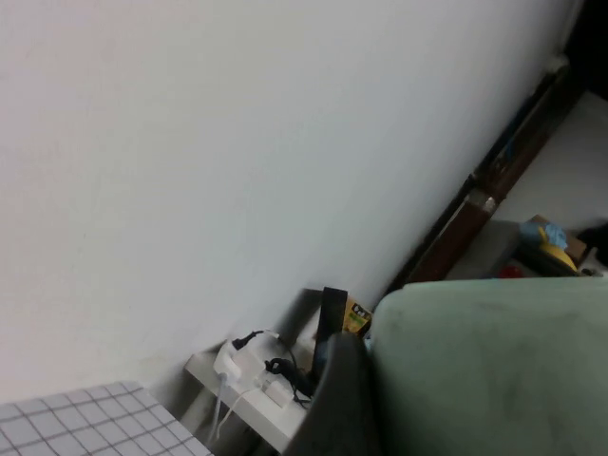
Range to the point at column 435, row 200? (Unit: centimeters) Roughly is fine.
269 centimeters.

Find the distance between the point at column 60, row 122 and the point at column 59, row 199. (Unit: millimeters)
94 millimeters.

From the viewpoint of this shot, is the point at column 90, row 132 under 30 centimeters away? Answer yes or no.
No.

